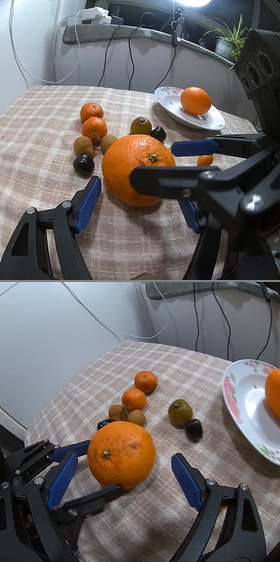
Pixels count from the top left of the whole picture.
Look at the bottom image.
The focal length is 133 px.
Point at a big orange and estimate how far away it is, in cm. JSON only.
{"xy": [120, 454], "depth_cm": 11.0}
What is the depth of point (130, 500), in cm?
12.7
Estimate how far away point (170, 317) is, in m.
0.361
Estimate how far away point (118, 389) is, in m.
0.256
